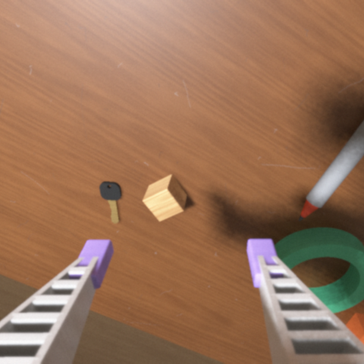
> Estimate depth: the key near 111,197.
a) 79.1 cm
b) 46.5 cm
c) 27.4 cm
c)
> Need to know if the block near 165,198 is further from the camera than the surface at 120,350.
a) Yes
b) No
b)
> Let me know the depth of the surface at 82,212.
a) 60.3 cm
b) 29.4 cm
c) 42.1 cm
b)
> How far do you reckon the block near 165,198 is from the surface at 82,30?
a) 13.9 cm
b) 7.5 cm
a)
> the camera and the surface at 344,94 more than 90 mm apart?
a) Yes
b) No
a)
